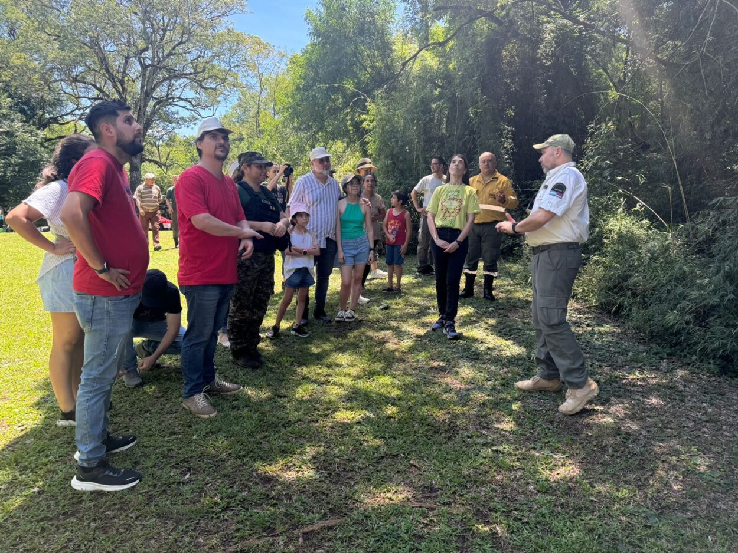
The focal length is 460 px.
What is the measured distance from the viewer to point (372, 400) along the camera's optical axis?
368cm

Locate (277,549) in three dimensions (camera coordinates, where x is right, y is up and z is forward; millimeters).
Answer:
(-427, -1282, 2168)

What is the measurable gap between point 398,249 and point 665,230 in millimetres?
3532

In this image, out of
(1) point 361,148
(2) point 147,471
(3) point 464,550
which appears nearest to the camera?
(3) point 464,550

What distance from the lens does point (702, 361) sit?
14.0 ft

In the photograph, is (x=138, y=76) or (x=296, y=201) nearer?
(x=296, y=201)

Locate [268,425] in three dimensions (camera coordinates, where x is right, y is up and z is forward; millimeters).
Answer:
(-707, -1054, 3271)

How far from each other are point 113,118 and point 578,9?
8.52 meters

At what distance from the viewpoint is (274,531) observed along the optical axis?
7.51 ft

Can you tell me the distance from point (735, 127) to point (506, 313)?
3191 millimetres

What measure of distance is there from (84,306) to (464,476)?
7.59 feet

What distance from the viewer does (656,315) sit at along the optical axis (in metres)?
4.74

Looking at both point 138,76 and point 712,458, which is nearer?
point 712,458

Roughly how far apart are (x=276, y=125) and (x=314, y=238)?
94.4ft

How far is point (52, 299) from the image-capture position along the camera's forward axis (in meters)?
2.93

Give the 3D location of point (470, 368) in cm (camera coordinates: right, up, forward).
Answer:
(95, -86, 432)

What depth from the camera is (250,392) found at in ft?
12.3

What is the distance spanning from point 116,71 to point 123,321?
2642 cm

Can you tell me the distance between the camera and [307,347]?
193 inches

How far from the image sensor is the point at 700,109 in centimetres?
521

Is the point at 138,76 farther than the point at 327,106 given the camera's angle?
Yes

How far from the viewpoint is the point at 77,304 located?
2.46 metres

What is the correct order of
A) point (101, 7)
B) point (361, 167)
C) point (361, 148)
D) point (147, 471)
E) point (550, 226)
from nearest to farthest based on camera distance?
point (147, 471) → point (550, 226) → point (361, 167) → point (361, 148) → point (101, 7)
